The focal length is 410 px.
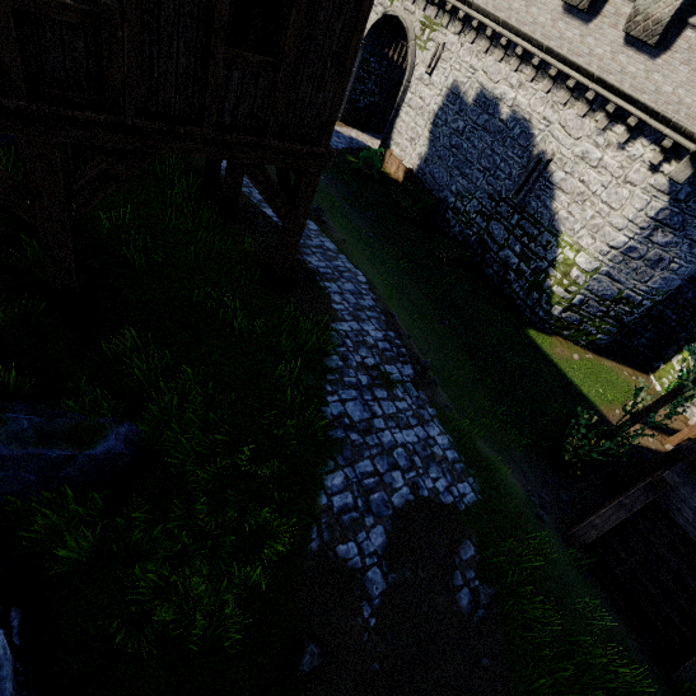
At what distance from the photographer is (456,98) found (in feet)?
67.9

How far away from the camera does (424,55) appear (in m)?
21.8

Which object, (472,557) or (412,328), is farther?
(412,328)

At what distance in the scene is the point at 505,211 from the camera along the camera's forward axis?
19332 mm

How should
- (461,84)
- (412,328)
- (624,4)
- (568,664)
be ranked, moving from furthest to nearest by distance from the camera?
(461,84)
(624,4)
(412,328)
(568,664)

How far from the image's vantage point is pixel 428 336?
13639mm

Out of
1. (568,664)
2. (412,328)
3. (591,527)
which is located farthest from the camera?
(412,328)

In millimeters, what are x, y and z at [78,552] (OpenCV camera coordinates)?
(-3106, 2377, 4646)

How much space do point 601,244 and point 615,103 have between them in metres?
4.88

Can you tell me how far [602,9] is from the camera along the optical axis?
1481cm

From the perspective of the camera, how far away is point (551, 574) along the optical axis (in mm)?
7373

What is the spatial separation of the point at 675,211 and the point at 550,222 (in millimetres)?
4310

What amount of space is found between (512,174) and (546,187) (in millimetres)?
1858

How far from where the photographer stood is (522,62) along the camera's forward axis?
701 inches

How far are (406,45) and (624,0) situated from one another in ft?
39.7

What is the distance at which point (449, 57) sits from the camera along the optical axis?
20623 millimetres

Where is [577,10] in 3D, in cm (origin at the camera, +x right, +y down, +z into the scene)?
(846, -1236, 1546)

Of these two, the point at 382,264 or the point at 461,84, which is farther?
the point at 461,84

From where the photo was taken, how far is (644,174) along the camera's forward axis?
1479 centimetres

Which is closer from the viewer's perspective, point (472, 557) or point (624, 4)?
point (472, 557)

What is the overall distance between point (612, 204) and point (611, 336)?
6.23 metres

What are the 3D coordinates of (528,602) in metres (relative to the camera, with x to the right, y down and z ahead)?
(2.93, 4.12, 6.33)

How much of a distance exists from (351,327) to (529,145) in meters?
14.5
